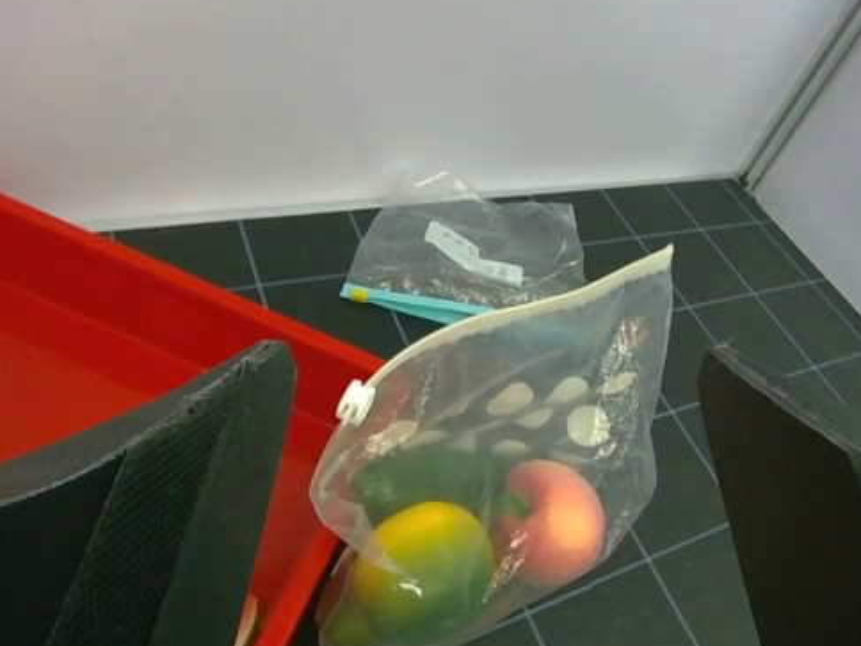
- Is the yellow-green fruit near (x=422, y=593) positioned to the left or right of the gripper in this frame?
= left
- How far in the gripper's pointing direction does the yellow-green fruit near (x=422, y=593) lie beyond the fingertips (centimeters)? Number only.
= 1.7
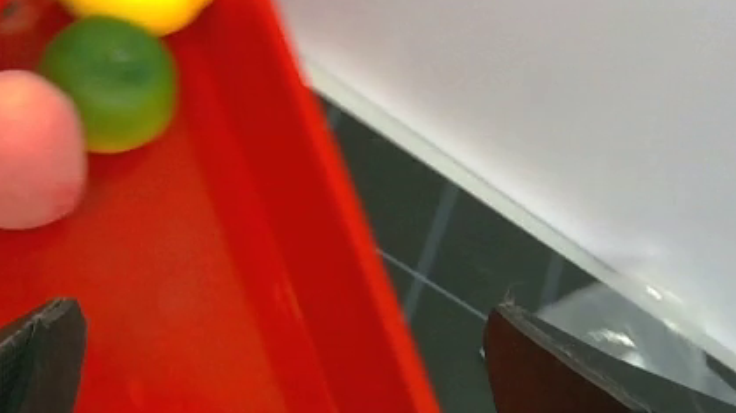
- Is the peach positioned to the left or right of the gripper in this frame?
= left
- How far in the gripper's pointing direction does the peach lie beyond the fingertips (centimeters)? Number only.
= 14.6
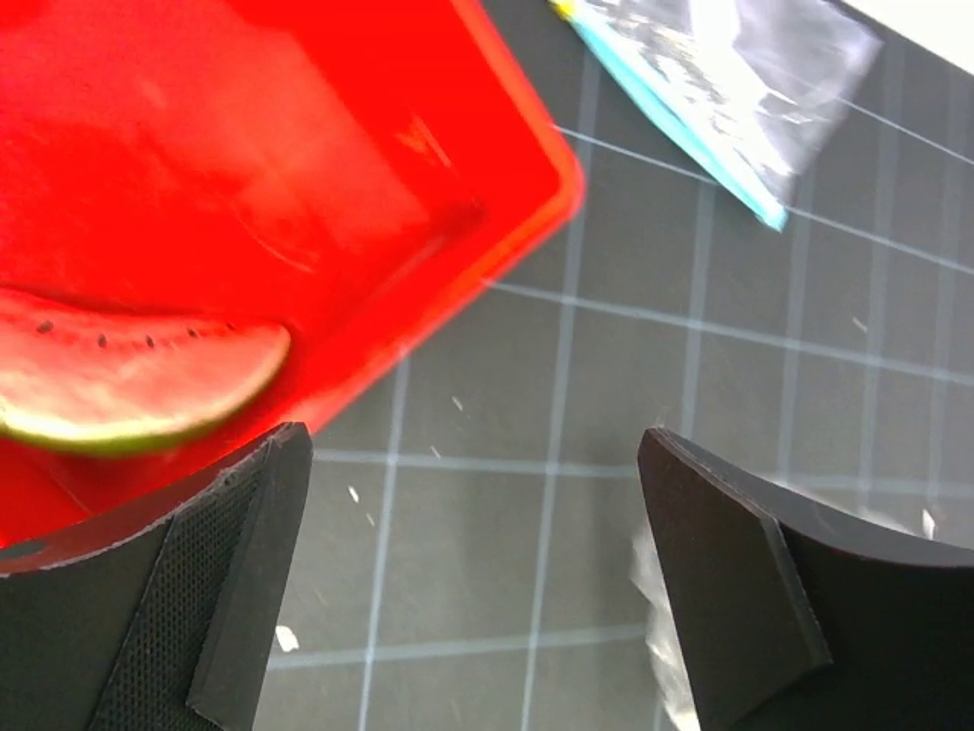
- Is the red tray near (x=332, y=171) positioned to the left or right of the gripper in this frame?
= left
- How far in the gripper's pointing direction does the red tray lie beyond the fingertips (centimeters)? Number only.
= 20.3
